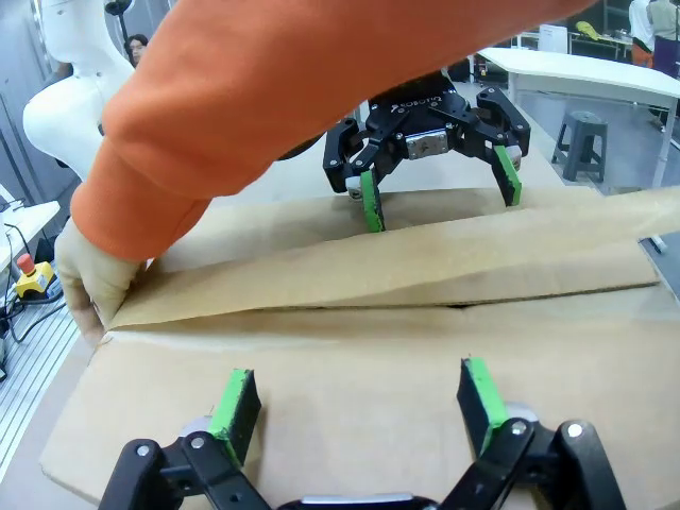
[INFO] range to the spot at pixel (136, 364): 20.0 cm
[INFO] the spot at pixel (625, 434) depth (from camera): 10.8 cm
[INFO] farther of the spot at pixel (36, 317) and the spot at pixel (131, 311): The spot at pixel (36, 317)
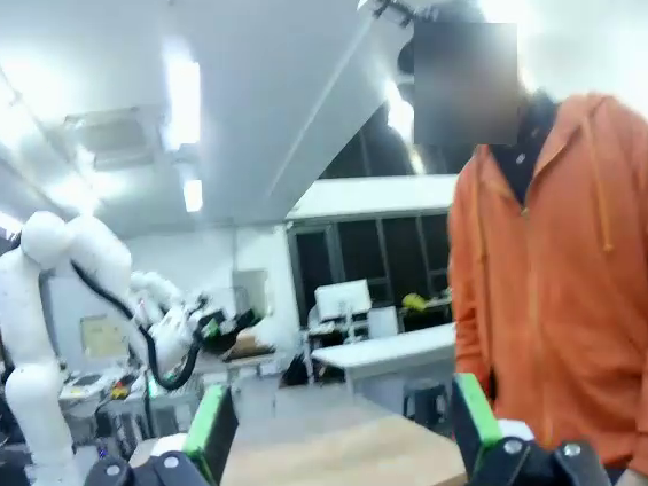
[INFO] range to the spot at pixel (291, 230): 508.5 cm
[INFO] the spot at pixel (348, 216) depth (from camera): 518.3 cm
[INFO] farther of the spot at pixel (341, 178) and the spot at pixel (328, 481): The spot at pixel (341, 178)
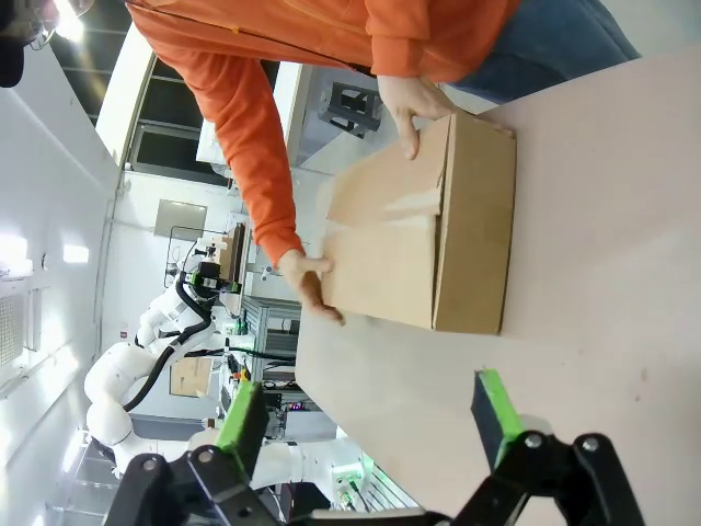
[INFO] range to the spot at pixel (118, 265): 475.3 cm
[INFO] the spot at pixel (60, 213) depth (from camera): 294.8 cm
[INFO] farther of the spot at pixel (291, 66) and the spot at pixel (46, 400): The spot at pixel (46, 400)
